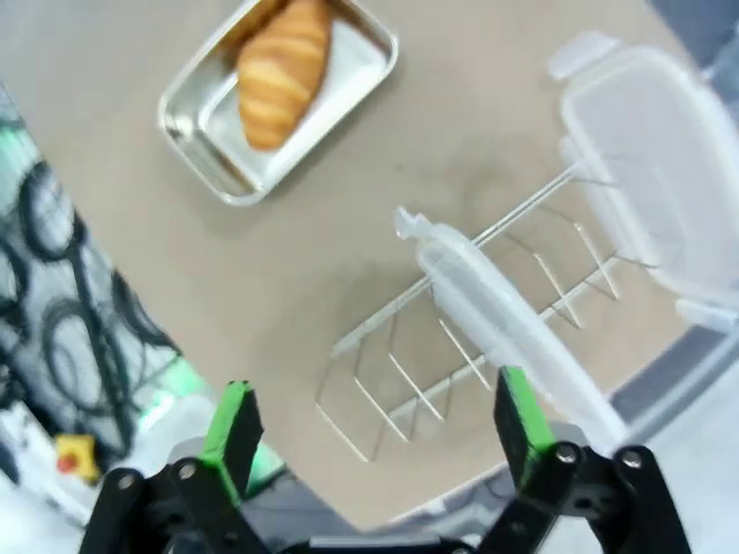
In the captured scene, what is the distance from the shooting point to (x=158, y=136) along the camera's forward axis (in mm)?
364

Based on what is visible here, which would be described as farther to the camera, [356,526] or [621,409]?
[621,409]

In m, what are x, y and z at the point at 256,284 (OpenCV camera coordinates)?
(-0.106, -0.002, 0.390)

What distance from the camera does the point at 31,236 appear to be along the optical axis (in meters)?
0.57

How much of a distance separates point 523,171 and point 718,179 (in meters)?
0.18

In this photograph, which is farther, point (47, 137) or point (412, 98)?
point (47, 137)

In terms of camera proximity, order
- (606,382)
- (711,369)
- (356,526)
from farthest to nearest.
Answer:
(711,369)
(356,526)
(606,382)

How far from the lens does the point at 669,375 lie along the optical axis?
4.121 ft

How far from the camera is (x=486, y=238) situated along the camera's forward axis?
344 mm

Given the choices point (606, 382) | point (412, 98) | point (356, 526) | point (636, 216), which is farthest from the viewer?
point (356, 526)

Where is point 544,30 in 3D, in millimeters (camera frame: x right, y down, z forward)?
(153, -223, 297)

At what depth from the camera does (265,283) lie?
389 millimetres

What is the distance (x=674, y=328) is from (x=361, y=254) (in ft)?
1.06

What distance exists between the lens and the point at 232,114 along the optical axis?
0.35m

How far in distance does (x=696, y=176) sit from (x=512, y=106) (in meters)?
0.17

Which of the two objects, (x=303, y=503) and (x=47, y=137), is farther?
(x=303, y=503)

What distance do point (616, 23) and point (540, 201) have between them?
19.3 cm

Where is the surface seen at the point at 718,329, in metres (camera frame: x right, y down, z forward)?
(0.263, 0.032, 0.237)

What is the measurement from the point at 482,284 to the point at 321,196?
0.19 m

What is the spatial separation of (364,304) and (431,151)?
0.15m

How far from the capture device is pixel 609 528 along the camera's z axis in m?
0.08

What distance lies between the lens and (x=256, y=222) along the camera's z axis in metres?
0.37

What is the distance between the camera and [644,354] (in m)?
0.36
